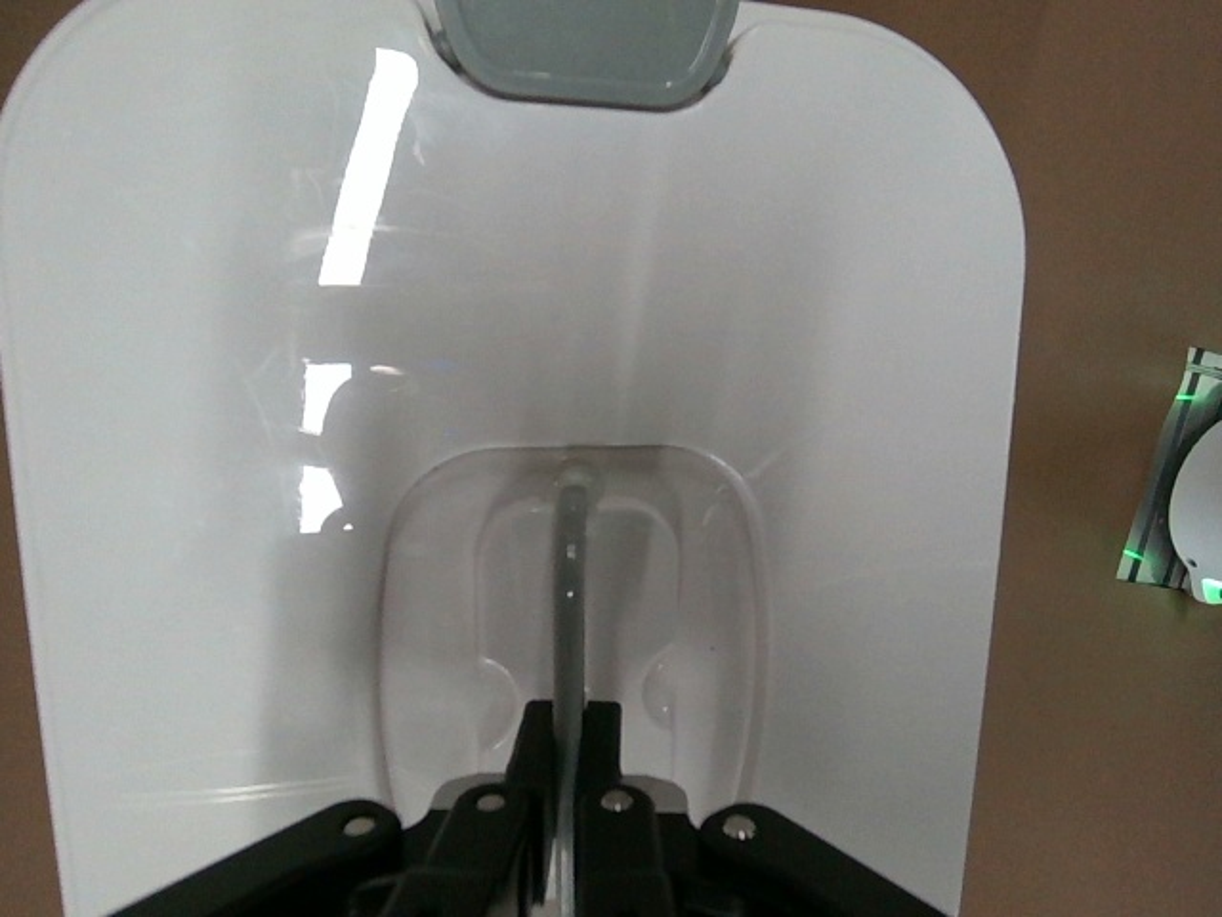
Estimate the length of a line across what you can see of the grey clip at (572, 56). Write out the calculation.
Actual size ≈ 6.5 cm
Edges: (442, 56), (724, 56)
Size in the image = 724 − 442 = 282 px
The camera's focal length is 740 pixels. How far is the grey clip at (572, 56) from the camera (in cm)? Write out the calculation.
Depth = focal length × actual size ÷ size in the image = 740 × 6.5 ÷ 282 = 17.1 cm
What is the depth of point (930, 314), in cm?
18.8
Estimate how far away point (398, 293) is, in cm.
18.0
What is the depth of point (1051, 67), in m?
0.486
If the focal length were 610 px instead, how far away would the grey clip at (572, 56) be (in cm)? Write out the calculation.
Depth = focal length × actual size ÷ size in the image = 610 × 6.5 ÷ 282 = 14.1 cm
